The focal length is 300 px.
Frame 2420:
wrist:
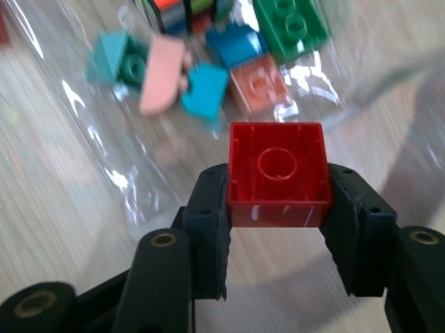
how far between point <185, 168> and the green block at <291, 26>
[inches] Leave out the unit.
4.6

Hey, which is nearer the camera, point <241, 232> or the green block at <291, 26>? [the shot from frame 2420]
green block at <291, 26>

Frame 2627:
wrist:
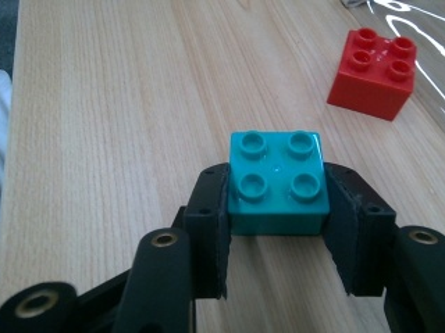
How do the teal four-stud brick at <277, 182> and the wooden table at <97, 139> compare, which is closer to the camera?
teal four-stud brick

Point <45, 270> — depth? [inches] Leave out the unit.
4.2

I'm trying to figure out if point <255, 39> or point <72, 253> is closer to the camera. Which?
point <72, 253>

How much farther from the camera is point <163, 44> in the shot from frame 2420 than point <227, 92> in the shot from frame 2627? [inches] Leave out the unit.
1.7

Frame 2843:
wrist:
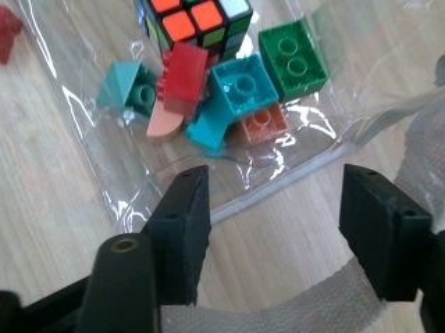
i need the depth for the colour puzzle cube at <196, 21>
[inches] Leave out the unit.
6.9

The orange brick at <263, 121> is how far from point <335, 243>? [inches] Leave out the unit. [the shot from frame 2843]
4.6

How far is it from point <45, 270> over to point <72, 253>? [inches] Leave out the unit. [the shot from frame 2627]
0.4

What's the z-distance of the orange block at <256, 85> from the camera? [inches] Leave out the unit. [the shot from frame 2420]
7.8

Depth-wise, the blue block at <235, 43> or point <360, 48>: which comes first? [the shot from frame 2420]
blue block at <235, 43>

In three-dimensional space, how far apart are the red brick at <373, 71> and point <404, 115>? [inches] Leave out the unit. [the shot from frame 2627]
1.1

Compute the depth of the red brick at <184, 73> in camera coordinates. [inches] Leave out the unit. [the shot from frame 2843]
6.5

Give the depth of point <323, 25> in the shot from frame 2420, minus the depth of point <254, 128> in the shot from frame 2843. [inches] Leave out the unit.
-1.1

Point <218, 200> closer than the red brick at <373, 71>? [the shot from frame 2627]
yes

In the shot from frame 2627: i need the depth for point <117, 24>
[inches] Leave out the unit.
6.7

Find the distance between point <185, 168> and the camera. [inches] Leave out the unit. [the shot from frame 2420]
8.6

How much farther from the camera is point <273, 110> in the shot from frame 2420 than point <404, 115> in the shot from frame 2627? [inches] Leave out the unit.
3.7

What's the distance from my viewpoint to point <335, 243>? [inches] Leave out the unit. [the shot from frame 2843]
9.3

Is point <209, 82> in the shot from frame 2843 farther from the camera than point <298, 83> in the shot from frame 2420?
no

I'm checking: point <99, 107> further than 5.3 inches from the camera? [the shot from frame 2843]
yes

